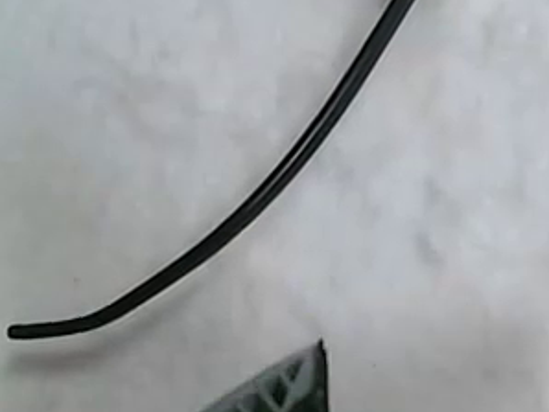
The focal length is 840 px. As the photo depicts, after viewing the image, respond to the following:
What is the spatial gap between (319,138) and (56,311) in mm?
64

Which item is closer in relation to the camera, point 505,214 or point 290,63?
point 505,214

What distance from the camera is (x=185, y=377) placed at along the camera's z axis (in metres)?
0.161

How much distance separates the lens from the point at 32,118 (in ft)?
0.612

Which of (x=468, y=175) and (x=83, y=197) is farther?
(x=83, y=197)

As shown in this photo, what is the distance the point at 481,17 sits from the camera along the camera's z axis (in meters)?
0.163

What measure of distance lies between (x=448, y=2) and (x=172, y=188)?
0.067 m

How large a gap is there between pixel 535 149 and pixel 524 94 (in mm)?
11

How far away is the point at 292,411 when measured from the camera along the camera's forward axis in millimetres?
107

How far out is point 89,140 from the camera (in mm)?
181

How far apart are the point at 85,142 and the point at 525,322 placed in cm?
9.7

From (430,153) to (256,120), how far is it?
3.6 cm

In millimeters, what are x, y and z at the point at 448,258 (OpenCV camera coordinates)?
(32, 10, 152)

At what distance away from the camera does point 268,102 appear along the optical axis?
6.76 inches

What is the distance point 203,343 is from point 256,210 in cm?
2.8

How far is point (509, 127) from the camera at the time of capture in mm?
155

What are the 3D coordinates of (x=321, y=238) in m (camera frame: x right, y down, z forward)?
(0.009, 0.006, 0.160)

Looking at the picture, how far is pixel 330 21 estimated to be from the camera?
0.565 ft

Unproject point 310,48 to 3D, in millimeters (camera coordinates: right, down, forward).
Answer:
(7, -32, 172)

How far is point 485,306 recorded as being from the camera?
0.486 ft
